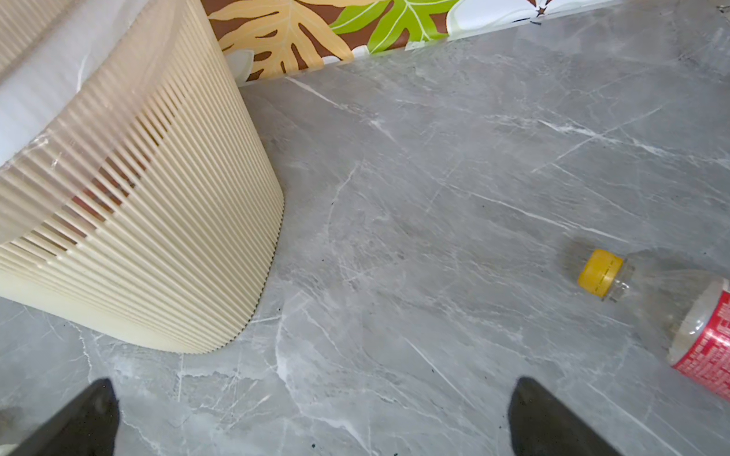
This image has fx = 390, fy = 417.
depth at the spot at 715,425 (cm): 29.0
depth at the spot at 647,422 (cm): 29.5
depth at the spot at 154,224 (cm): 21.8
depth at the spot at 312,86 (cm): 51.2
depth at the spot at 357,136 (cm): 45.3
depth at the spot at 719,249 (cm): 33.8
